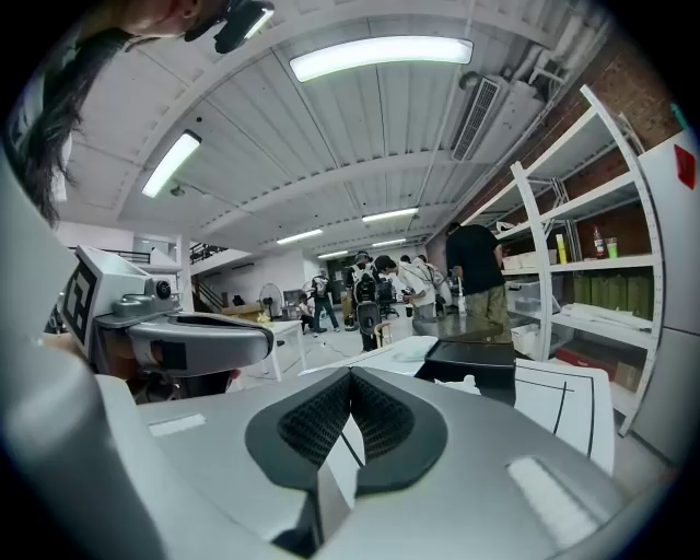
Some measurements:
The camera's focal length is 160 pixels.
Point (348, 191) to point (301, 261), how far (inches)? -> 113.5
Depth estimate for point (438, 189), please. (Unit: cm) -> 304.2
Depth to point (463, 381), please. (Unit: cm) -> 36.5
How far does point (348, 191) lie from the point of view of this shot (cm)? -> 288.4
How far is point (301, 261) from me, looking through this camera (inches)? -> 201.3
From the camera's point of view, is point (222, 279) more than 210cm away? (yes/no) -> yes
